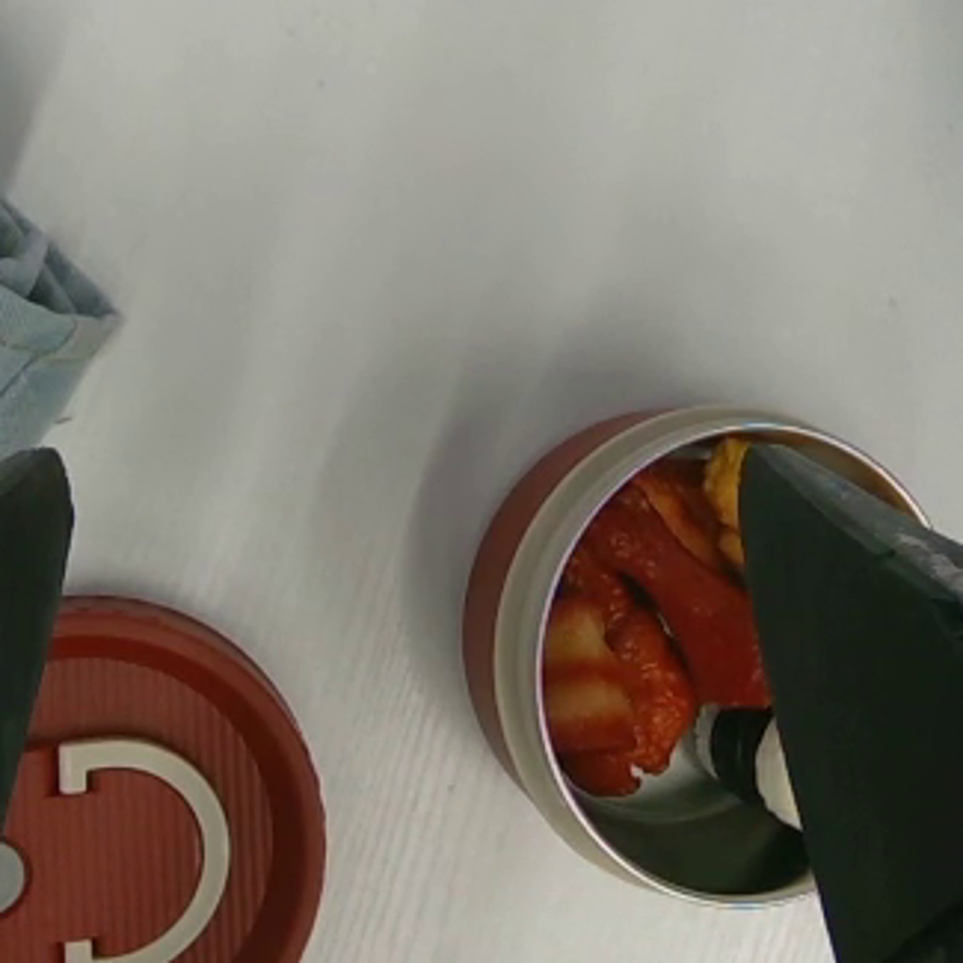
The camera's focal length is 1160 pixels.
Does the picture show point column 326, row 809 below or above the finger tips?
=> Below.
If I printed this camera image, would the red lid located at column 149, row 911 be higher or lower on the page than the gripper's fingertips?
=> Lower.
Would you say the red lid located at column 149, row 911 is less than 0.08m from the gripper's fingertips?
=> No.
